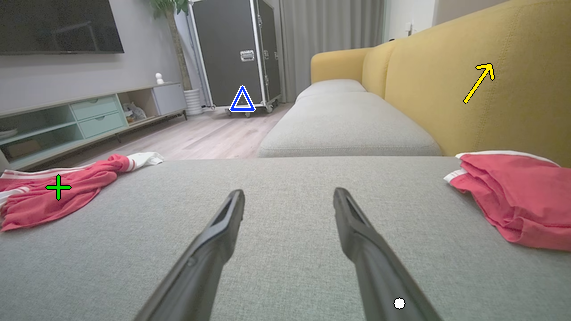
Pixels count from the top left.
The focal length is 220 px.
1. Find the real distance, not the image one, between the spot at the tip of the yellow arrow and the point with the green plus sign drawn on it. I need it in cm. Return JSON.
{"answer_cm": 90.0}
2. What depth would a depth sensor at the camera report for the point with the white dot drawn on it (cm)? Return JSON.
{"answer_cm": 5.8}
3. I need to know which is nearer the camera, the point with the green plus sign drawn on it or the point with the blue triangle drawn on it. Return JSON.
{"answer": "point with the green plus sign drawn on it"}
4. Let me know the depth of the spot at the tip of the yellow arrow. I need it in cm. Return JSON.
{"answer_cm": 47.2}
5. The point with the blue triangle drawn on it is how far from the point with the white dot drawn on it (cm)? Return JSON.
{"answer_cm": 287.2}
